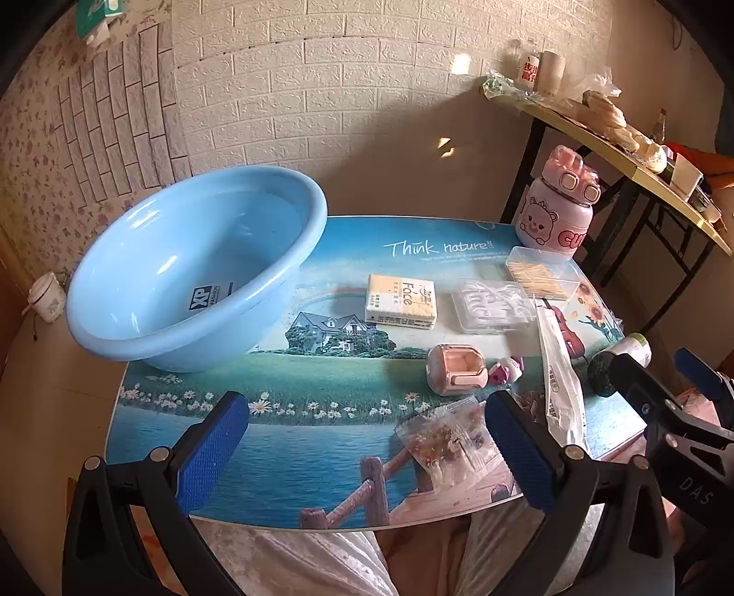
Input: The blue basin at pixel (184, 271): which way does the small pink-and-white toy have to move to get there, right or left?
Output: Left.
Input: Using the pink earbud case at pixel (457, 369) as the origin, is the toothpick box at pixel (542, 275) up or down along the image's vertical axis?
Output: Up.
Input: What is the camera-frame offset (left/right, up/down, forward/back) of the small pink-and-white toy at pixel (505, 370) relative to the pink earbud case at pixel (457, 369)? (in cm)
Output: Right by 4.5 cm / down by 0.5 cm / forward by 0.7 cm.
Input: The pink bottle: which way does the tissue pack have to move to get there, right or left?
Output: Right.
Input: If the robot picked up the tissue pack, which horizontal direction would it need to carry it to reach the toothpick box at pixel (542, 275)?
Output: Right.
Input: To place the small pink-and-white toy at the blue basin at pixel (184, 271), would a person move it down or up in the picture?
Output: Up.
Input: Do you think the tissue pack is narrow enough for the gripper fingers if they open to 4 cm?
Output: No.
